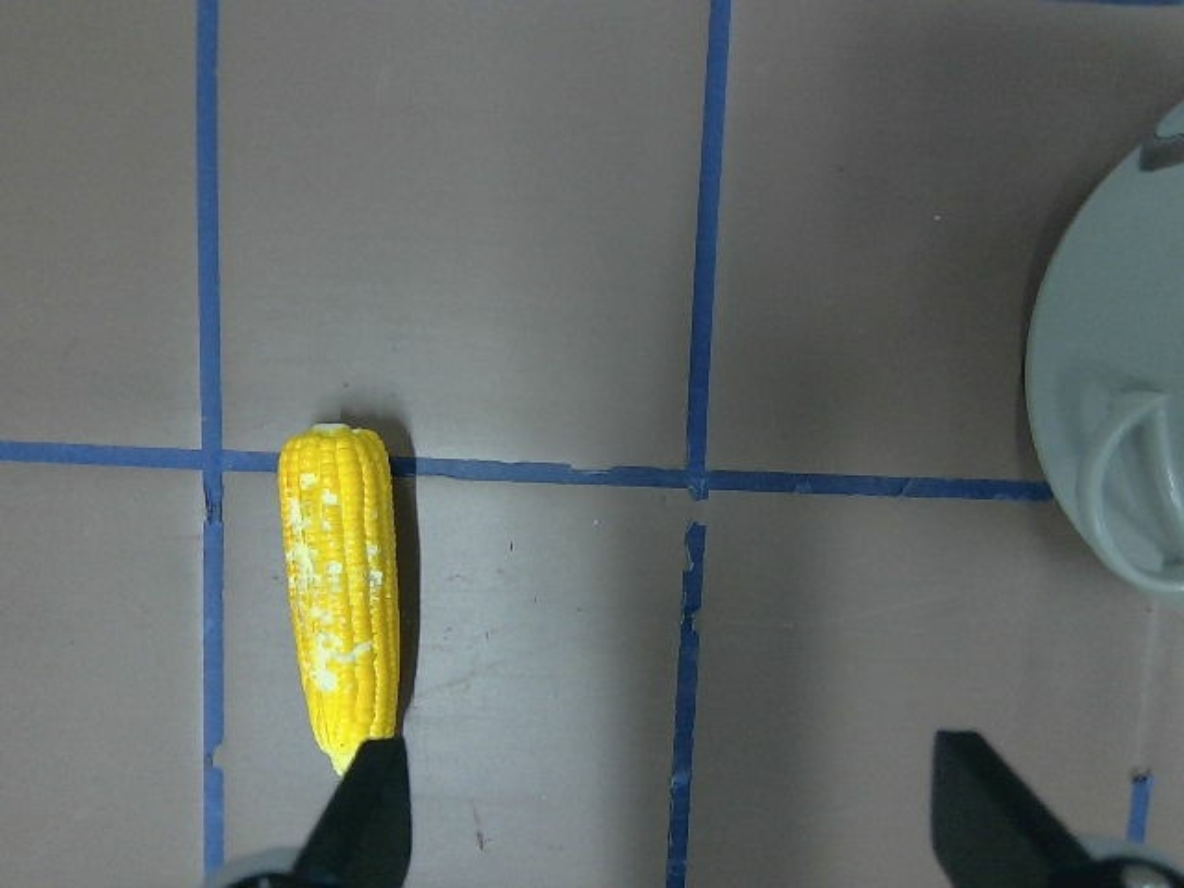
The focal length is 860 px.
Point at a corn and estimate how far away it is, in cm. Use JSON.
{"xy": [335, 470], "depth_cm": 38.0}
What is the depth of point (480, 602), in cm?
43.4
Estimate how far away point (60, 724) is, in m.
0.440
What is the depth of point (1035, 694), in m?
0.438
